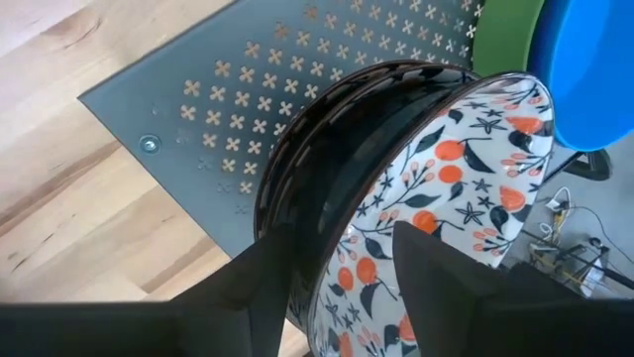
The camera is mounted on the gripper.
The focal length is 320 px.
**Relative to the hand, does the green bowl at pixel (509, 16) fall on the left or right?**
right

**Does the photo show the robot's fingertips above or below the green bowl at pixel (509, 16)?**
below

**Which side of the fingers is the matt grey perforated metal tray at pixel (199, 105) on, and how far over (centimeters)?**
6.4 centimeters left

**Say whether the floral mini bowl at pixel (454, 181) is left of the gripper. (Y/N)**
N

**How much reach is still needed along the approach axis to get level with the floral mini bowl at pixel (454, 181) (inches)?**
about 2.0 inches

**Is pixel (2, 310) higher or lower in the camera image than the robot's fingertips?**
lower

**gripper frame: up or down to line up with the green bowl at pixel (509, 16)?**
up

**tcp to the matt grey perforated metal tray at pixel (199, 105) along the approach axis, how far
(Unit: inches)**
about 2.2 inches

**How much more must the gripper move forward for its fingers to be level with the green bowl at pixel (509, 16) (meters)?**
about 0.078 meters

